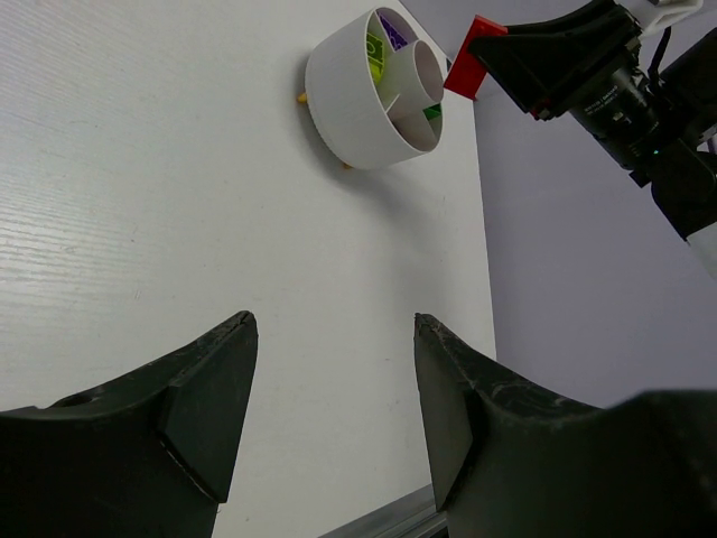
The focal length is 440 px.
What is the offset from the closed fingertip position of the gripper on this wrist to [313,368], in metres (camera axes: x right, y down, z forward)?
(-0.030, 0.073, 0.267)

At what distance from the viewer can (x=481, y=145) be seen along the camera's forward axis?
3.010 feet

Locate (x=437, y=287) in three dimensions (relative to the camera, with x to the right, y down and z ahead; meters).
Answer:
(0.126, 0.020, 0.637)

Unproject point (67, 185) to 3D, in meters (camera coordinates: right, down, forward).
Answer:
(-0.175, -0.055, 0.270)

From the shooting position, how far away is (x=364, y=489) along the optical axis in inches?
17.75

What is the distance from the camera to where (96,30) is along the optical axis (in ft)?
0.98

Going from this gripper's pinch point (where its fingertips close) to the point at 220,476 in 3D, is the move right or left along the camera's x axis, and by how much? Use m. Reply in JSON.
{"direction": "left", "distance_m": 0.027}

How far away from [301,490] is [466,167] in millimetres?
620

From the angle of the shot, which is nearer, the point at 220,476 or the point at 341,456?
the point at 220,476

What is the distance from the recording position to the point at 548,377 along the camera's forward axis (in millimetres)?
771

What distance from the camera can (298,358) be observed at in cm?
40.4

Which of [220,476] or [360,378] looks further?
[360,378]

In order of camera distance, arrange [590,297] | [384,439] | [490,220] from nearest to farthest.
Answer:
1. [384,439]
2. [590,297]
3. [490,220]

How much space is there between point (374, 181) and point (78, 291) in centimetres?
36.4

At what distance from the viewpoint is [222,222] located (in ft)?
1.18

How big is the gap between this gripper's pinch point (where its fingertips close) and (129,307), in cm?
19.9

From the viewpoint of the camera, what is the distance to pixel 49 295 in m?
0.26

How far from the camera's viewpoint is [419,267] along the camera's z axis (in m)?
0.60

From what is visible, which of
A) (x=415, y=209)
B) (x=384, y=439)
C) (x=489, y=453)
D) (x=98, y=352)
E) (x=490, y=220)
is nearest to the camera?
(x=489, y=453)

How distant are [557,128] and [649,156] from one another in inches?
18.41

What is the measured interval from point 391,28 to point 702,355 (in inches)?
25.22

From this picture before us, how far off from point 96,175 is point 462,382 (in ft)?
0.94

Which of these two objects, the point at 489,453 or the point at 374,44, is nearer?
the point at 489,453

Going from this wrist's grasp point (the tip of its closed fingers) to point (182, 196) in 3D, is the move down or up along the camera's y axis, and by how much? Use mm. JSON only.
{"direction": "up", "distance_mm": 75}

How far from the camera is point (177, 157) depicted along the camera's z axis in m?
0.33

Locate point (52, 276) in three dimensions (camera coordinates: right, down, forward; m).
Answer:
(-0.176, 0.002, 0.257)

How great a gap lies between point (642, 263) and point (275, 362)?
639 millimetres
